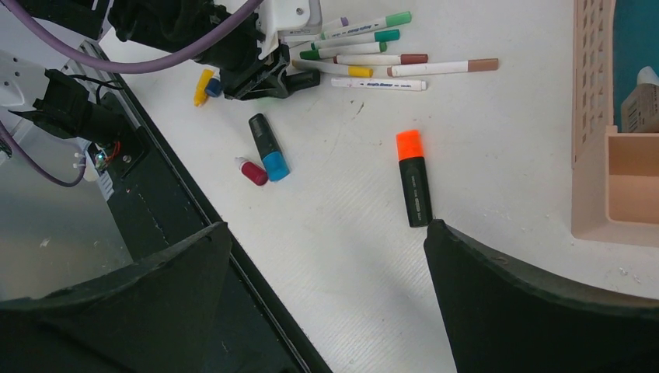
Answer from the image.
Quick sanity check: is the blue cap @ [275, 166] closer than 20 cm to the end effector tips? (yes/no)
no
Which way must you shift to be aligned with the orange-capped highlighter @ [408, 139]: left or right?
right
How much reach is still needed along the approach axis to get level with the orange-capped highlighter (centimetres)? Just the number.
19.4
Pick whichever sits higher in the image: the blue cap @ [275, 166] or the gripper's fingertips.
the blue cap @ [275, 166]
